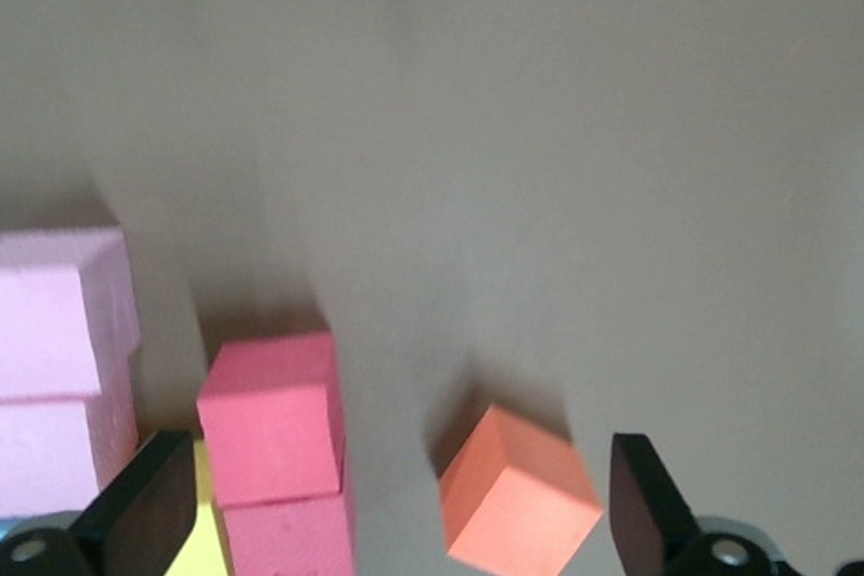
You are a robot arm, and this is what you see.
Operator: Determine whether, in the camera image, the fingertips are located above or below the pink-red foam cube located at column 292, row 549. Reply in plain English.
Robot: In the camera image, the fingertips are above the pink-red foam cube located at column 292, row 549.
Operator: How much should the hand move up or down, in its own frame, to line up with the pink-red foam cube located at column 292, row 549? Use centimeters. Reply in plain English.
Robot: In the tool frame, the vertical correction needed to align with the pink-red foam cube located at column 292, row 549 is 11.5 centimeters down.
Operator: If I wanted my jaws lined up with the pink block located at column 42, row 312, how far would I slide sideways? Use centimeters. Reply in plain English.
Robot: Centering the tool tip on the pink block located at column 42, row 312 calls for a sideways translation of 16.8 centimeters to the left.
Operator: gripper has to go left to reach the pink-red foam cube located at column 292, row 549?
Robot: Yes.
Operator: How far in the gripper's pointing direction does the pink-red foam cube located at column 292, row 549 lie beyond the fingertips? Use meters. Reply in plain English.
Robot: Along the gripper's pointing direction, the pink-red foam cube located at column 292, row 549 lies ahead of the fingertips by 0.160 meters.
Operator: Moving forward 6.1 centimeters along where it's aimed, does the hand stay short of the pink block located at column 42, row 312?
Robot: Yes.
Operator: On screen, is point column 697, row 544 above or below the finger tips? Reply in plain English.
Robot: Point column 697, row 544 appears below the finger tips in the image.
